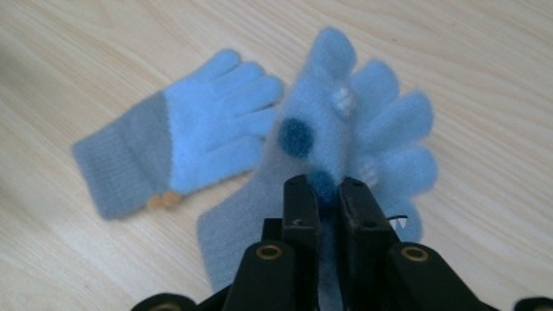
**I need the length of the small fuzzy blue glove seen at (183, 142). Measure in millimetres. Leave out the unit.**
136

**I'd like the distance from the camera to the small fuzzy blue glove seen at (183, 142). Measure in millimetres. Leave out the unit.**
203

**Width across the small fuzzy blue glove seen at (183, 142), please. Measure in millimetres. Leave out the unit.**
72

